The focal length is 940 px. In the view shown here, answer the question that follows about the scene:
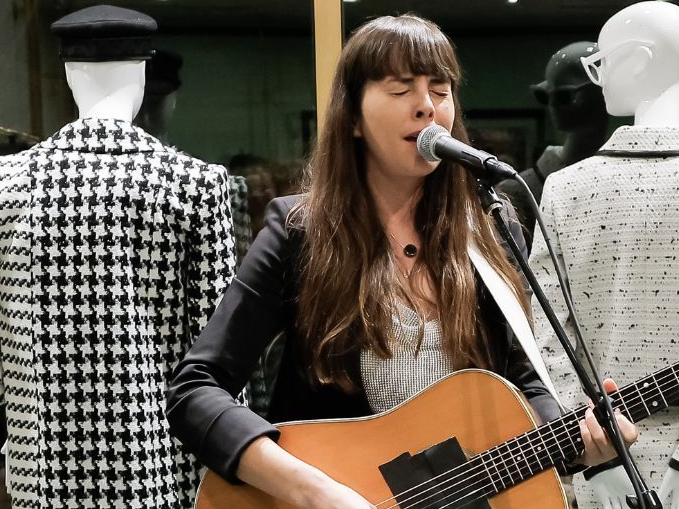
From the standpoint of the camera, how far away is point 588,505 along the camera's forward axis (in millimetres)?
2069

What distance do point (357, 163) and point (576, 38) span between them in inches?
58.2

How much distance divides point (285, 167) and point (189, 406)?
1.55m

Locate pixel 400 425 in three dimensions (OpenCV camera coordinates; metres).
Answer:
(0.10, 0.28, 1.53)

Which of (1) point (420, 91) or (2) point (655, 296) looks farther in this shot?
(2) point (655, 296)

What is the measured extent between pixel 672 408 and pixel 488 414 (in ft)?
2.33

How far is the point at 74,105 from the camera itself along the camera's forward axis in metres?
2.93

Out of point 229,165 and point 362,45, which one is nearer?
point 362,45

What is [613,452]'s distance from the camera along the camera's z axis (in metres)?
1.42

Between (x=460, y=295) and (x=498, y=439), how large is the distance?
0.24 meters

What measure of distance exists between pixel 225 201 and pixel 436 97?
0.55m

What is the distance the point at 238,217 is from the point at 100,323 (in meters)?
1.05

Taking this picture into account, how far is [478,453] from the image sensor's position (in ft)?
4.99

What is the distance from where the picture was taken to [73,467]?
185 centimetres

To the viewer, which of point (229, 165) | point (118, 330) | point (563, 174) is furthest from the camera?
point (229, 165)

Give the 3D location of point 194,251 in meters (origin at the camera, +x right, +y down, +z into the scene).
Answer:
(-0.28, -0.01, 1.86)

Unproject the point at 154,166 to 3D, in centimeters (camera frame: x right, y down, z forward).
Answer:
(-35, -17, 186)

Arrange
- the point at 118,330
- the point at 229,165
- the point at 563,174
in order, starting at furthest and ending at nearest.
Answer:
1. the point at 229,165
2. the point at 563,174
3. the point at 118,330

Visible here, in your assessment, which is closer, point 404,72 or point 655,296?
point 404,72

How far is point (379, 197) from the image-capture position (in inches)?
62.9

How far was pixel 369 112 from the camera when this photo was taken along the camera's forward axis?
1517mm

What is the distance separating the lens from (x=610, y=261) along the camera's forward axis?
2.07 m

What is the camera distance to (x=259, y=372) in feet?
7.93
